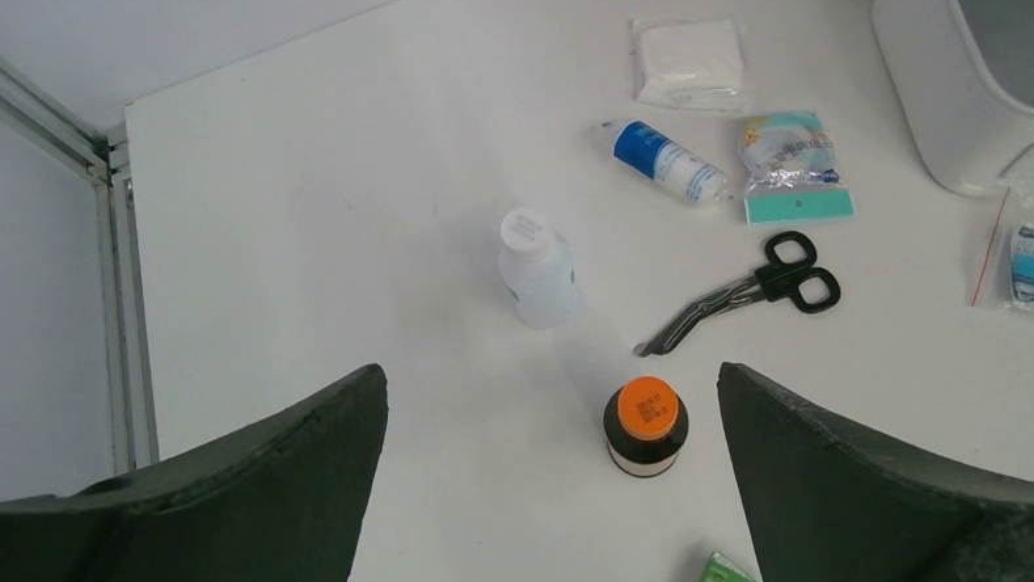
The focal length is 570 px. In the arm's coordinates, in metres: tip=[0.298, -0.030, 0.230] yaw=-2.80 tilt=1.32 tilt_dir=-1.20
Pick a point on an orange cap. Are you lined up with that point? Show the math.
Orange cap: pixel (648, 407)
Where the gripper would land if it went straight down: (602, 487)
Error right in the image ~ 0.028 m
Error up in the image ~ 0.023 m
Image right, in the arm's axes = (cos(yaw), sin(yaw)) = (cos(-2.80), sin(-2.80)) = (-0.942, -0.335)
Image up, in the arm's axes = (-sin(yaw), cos(yaw)) = (0.335, -0.942)
Move = error right * image right + error up * image up = 0.028 * (-0.942, -0.335) + 0.023 * (0.335, -0.942) = (-0.019, -0.031) m
New position = tip + move = (0.298, -0.030) + (-0.019, -0.031) = (0.279, -0.061) m
Distance to move = sqrt((-0.019)**2 + (-0.031)**2) = 0.036 m
Lined up (within 0.02 m)? 0.036 >= 0.02, so no
